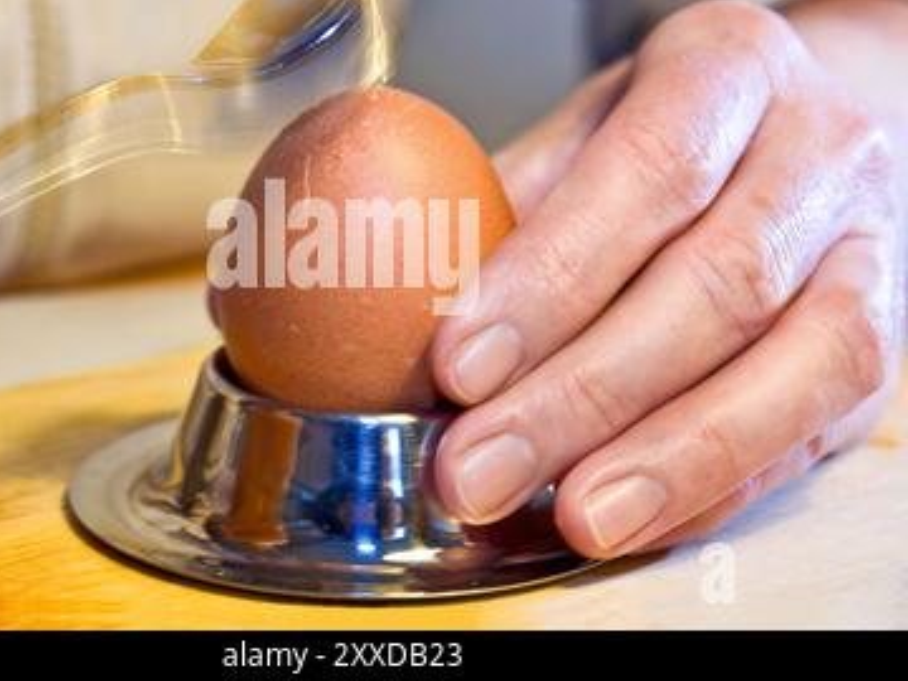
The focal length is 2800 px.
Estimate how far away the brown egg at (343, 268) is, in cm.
39.5
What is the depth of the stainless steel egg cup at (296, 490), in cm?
39.4
